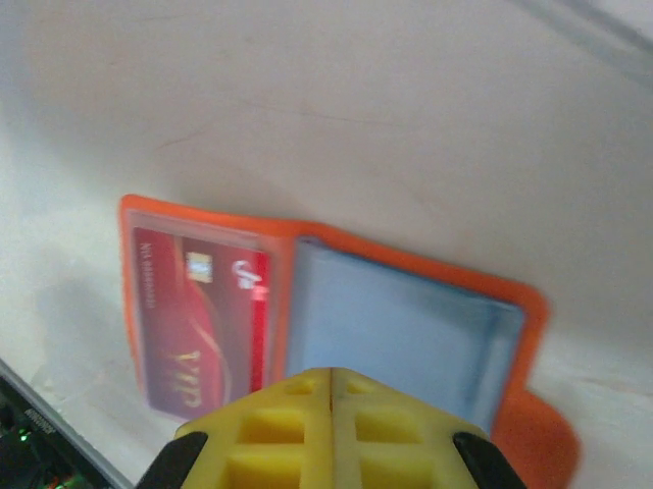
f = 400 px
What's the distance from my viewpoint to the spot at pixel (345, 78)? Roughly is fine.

5 in.

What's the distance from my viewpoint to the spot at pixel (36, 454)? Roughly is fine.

14 in.

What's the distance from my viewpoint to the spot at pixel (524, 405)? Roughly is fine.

4 in.

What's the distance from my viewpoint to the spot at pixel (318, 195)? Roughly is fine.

5 in.

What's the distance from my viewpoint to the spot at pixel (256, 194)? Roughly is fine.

6 in.

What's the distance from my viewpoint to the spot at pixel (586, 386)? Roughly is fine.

4 in.

